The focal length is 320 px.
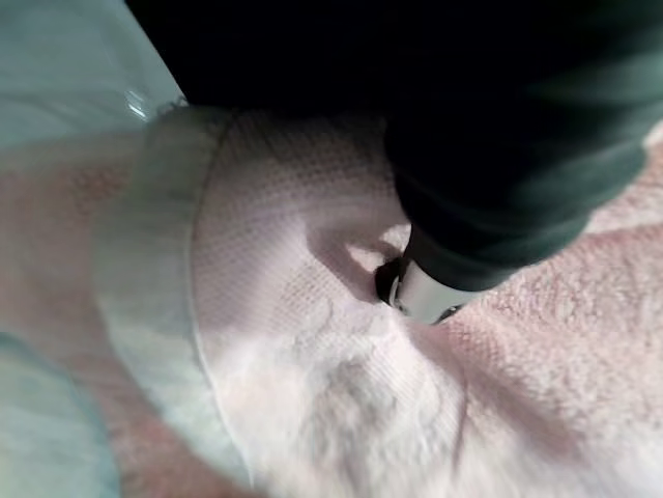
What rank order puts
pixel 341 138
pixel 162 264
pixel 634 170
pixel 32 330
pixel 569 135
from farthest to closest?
1. pixel 32 330
2. pixel 162 264
3. pixel 341 138
4. pixel 634 170
5. pixel 569 135

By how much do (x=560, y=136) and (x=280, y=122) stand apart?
76 millimetres

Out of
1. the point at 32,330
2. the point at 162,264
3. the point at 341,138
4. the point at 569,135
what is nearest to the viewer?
the point at 569,135

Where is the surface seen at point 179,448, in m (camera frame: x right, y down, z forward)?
(-0.104, 0.118, 0.212)

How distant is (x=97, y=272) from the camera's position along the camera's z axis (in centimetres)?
13.9

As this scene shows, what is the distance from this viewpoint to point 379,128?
0.312 ft

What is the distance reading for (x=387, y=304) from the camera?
0.109 m

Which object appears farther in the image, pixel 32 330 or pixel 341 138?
pixel 32 330

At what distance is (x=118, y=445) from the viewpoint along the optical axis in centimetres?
23.3

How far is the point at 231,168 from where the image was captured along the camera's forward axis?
11.8 cm

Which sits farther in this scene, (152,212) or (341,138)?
(152,212)

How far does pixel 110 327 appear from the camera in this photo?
0.504 feet

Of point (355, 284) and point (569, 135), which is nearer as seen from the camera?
point (569, 135)

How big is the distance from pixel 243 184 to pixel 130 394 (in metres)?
0.170

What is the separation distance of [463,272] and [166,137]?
12.1 centimetres

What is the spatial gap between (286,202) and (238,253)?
2.7 centimetres

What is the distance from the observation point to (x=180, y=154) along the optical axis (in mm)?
126

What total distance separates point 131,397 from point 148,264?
128 mm

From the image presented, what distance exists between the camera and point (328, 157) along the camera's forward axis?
0.100m

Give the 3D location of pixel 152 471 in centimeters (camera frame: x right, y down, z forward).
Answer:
(-12.5, 13.6, 21.6)

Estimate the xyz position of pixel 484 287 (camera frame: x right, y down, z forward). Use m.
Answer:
(0.036, 0.005, 0.080)

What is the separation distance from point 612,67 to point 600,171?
2.0cm

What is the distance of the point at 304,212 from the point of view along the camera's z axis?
0.104 m
